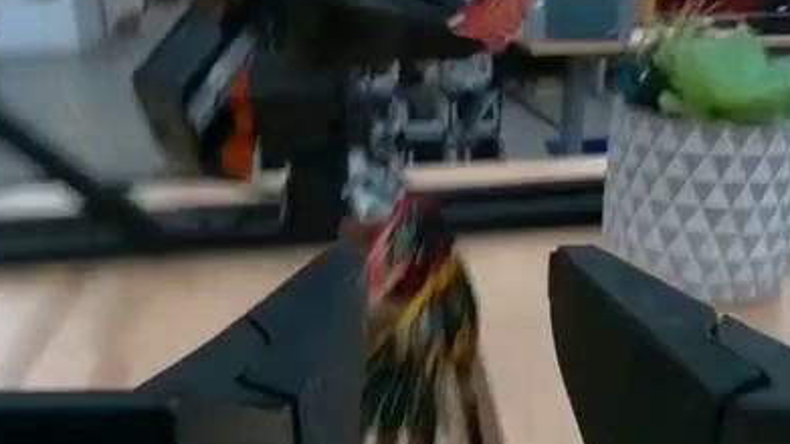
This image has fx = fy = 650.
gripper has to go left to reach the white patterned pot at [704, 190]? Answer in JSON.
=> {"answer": false}
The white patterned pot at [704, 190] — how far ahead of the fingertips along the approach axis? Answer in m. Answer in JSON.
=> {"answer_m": 0.280}
